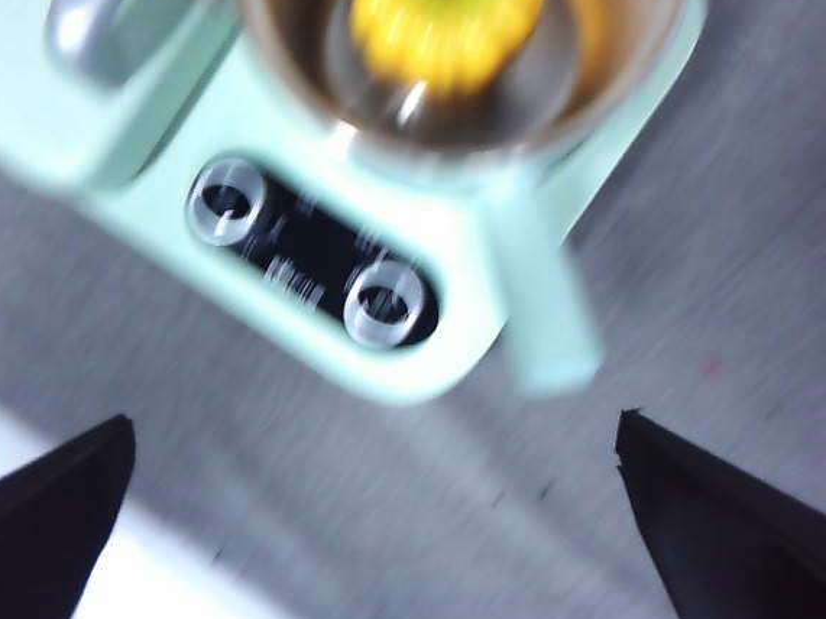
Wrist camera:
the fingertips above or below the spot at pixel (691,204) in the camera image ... below
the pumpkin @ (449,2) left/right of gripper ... right
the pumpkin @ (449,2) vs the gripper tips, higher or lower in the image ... higher
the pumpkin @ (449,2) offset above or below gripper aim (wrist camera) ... 3 inches up
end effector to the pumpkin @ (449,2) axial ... 7 inches
